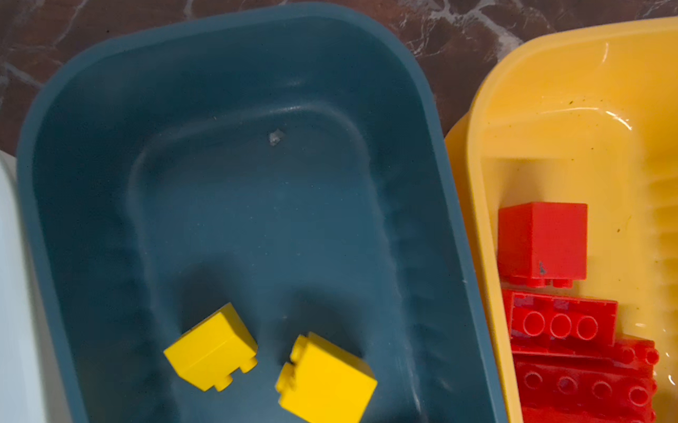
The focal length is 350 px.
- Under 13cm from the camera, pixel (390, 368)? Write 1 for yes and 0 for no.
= 0
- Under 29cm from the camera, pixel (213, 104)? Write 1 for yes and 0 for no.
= 1
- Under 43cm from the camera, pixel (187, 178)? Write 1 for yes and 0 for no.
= 1
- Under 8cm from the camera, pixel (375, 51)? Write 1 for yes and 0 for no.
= 0
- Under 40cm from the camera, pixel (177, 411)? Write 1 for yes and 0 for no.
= 1
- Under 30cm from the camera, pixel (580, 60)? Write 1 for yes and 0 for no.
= 1
